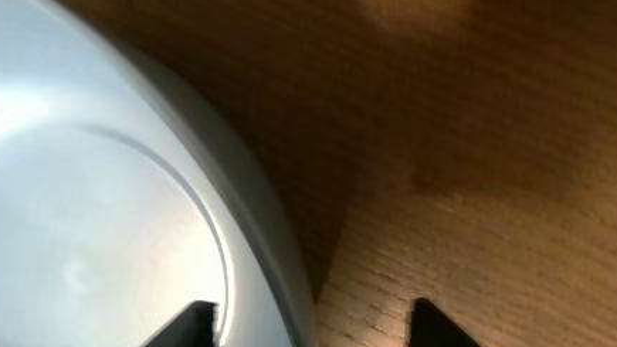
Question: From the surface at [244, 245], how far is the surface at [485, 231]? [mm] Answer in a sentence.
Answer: The direct distance between the surface at [244, 245] and the surface at [485, 231] works out to 65 millimetres.

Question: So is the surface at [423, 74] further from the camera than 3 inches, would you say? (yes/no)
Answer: yes

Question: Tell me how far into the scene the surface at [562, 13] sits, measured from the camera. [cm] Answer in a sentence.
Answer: The surface at [562, 13] is at a depth of 11.0 centimetres.

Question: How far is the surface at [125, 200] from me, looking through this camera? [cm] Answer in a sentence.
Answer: The camera is separated from the surface at [125, 200] by 13.5 centimetres.

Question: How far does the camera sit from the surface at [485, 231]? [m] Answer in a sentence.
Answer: Seen from the camera, the surface at [485, 231] lies at a depth of 0.122 metres.

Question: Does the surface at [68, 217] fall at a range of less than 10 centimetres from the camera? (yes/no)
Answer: no

